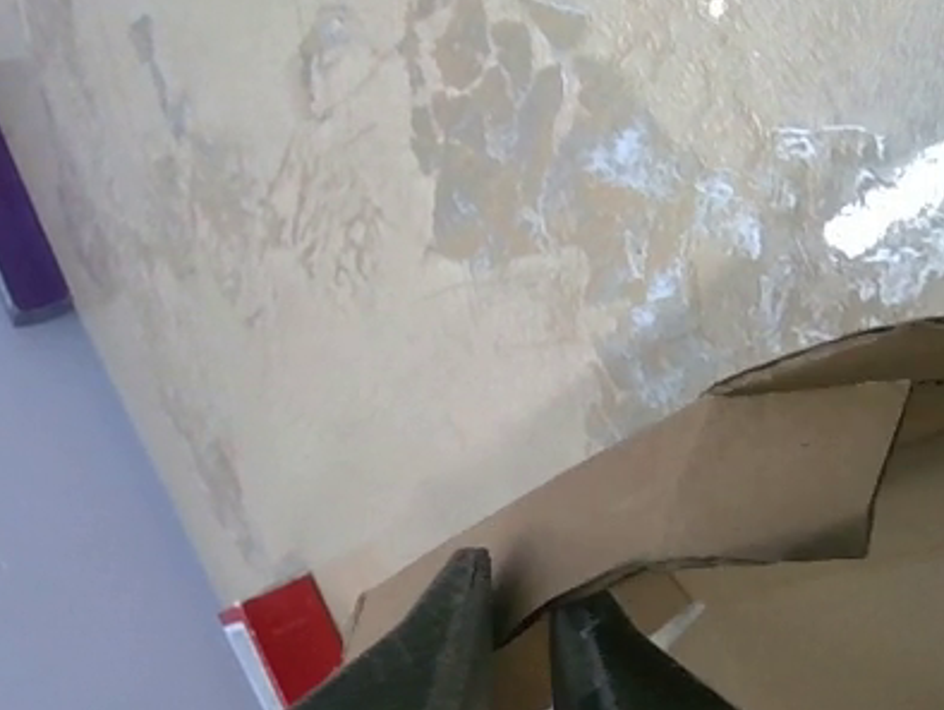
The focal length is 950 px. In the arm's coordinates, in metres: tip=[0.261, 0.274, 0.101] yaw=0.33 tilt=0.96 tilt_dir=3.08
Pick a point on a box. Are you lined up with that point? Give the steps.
Box: at (909, 536)
Going straight down, the gripper lands at: (863, 412)
Error right in the picture ≈ 0.021 m
Error up in the picture ≈ -0.015 m
Picture right, in the arm's axes = (cos(yaw), sin(yaw)) = (cos(0.33), sin(0.33)) = (0.946, 0.324)
Picture up, in the arm's axes = (-sin(yaw), cos(yaw)) = (-0.324, 0.946)
Move = error right * picture right + error up * picture up = 0.021 * (0.946, 0.324) + (-0.015) * (-0.324, 0.946) = (0.025, -0.007) m
Target = tip + move = (0.261, 0.274) + (0.025, -0.007) = (0.286, 0.267) m
Distance to move = sqrt(0.025^2 + (-0.007)^2) = 0.026 m
Lined up (within 0.02 m)? 0.026 >= 0.02, so no
